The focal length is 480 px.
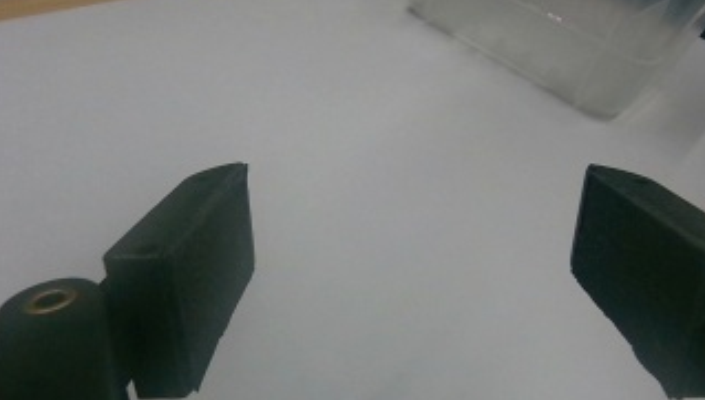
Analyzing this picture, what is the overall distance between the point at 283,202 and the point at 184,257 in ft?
0.57

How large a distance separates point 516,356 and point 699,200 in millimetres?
199

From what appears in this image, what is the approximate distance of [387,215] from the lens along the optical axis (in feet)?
0.82

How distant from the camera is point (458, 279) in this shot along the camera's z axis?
0.23m

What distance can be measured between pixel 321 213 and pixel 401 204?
44mm

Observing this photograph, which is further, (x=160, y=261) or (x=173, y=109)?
(x=173, y=109)

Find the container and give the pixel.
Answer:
(591, 20)

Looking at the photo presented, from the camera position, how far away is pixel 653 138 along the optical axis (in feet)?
1.13

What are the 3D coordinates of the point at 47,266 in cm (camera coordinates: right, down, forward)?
(-12.4, 2.7, 20.3)

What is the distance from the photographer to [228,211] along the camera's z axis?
92mm

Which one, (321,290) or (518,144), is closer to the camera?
(321,290)

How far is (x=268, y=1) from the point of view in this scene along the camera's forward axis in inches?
16.28

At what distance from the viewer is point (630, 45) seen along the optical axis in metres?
0.35

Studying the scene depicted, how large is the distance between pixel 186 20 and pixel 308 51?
3.70 inches

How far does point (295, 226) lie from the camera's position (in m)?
0.24

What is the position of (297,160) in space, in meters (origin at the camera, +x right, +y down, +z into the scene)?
(-0.030, -0.022, 0.271)

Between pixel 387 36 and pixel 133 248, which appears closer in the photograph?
pixel 133 248

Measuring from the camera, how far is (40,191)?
0.23 m
